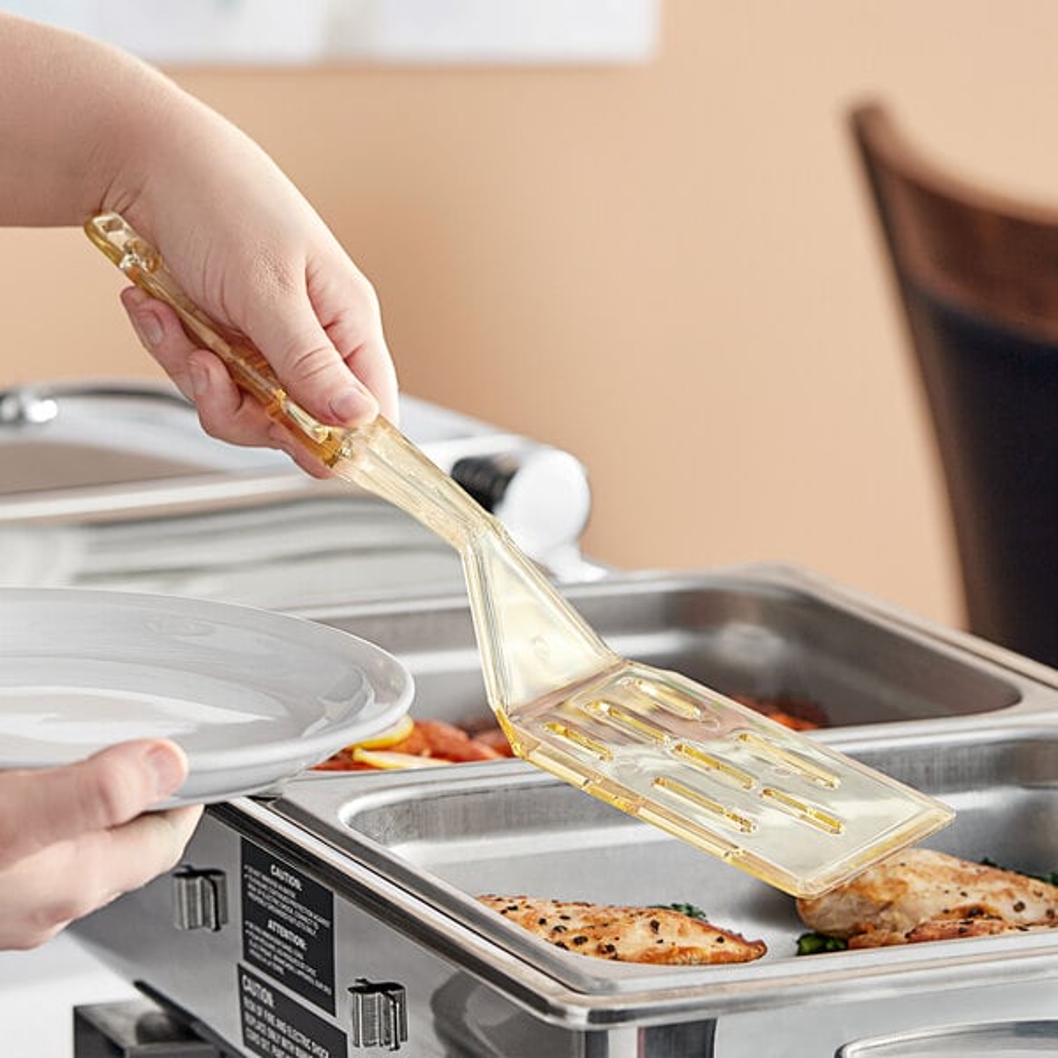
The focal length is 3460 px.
the depth at the spatula handle seen at <325, 443>? Tell me briefly.

Roughly 106.4 cm from the viewpoint.

how about the orange food slice seen at <394, 759>, is it farther than 70 cm from the camera

Yes

Let me check the distance from the cooked chicken breast seen at <626, 931> to the orange food slice seen at <394, 759>. Tell me briefly.

Just about 19.7 cm.

What's the depth to the cooked chicken breast seen at <626, 931>? Tell me briefly.

Roughly 101.8 cm from the viewpoint.

Quick one: depth of the amber plastic spatula seen at <586, 679>? Tell me briefly.

About 107.4 cm.

Can you tell how far the spot at pixel <499, 469> is from the camera? Tell me briefly.

The depth is 150.0 cm.

